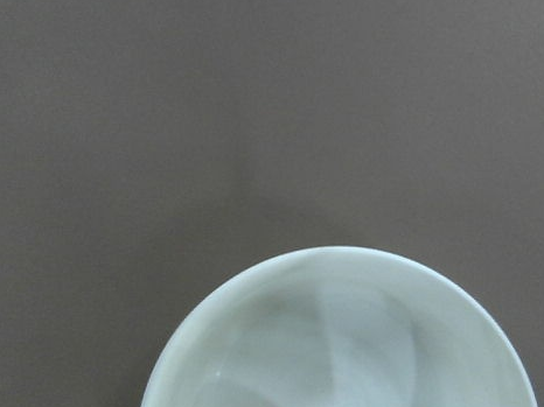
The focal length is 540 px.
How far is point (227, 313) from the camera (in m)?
0.177
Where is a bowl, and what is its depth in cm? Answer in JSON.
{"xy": [351, 349], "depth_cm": 19.9}
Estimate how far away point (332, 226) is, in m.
0.211
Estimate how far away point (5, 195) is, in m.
0.210
